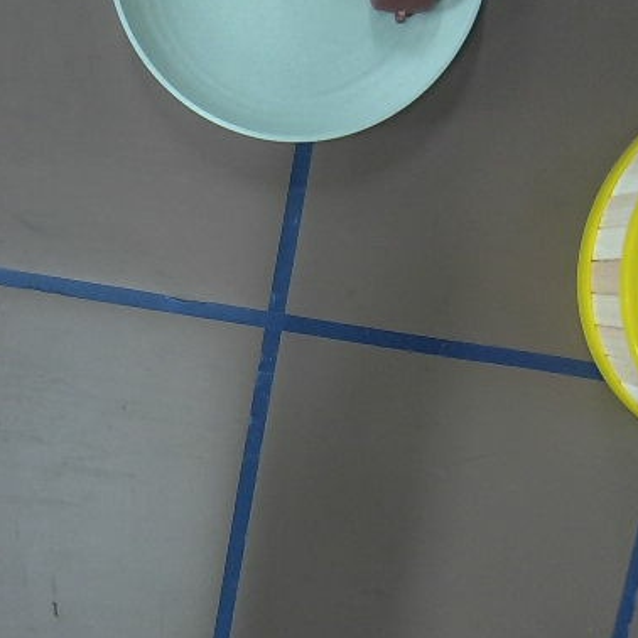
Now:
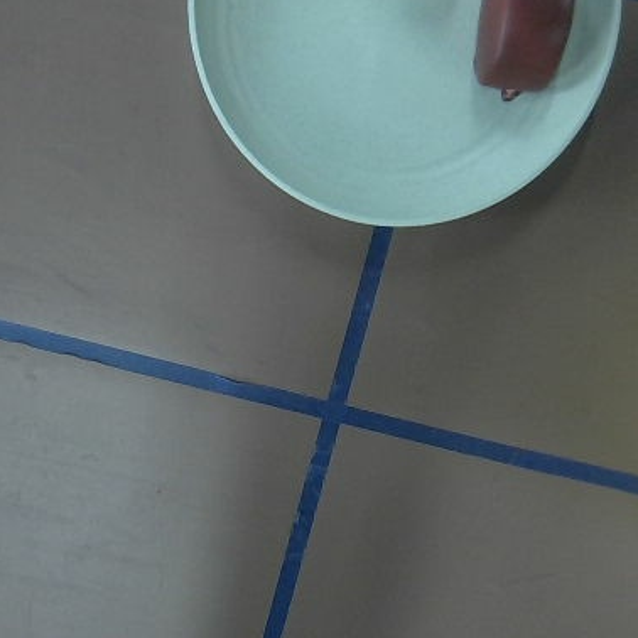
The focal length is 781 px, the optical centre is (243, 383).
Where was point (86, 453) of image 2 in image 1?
[55, 377]
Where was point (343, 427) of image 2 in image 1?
[285, 335]
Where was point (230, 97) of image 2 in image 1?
[151, 40]
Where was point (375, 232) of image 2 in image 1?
[296, 151]
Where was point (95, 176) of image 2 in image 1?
[41, 125]
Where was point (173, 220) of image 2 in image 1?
[113, 158]
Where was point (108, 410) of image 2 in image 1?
[72, 337]
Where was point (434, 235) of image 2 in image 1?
[349, 151]
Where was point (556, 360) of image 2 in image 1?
[471, 256]
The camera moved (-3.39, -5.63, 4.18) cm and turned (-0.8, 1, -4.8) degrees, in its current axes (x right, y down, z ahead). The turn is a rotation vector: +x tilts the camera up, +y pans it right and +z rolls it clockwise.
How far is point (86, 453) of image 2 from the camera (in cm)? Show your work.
In image 1: (55, 377)
Lens distortion: small
Corrected for the turn = (55, 377) rotated by (0.8, -1, 4.8) degrees = (42, 350)
Parallax in y = 350 - 453 = -103 px
Pixels from centre = 350 - 383 = -33 px
Depth = (focal length * move down - pixels from centre * move ahead) / parallax = (781 * (-5.63) - (-33) * 4.18) / (-103) = (-4397.03 - (-137.94)) / (-103) = -4259.09 / (-103) = 41.4 cm
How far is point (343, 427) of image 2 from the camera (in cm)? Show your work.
In image 1: (285, 335)
Lens distortion: small
Corrected for the turn = (285, 335) rotated by (0.8, -1, 4.8) degrees = (276, 327)
Parallax in y = 327 - 427 = -100 px
Pixels from centre = 327 - 383 = -56 px
Depth = (focal length * move down - pixels from centre * move ahead) / parallax = (781 * (-5.63) - (-56) * 4.18) / (-100) = (-4397.03 - (-234.08)) / (-100) = -4162.95 / (-100) = 41.6 cm
